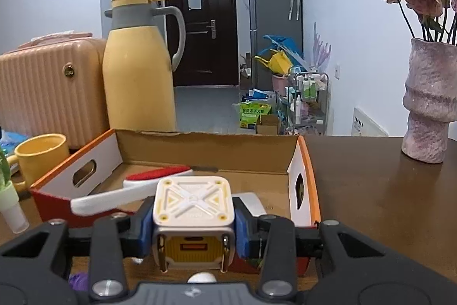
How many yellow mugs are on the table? There is one yellow mug.
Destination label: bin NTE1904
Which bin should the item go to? It should go to bin NTE1904.
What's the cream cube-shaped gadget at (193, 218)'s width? 3.2 centimeters
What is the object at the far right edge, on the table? A vase with flowers
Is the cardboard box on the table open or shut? Open
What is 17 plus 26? 17 plus 26 is 43.
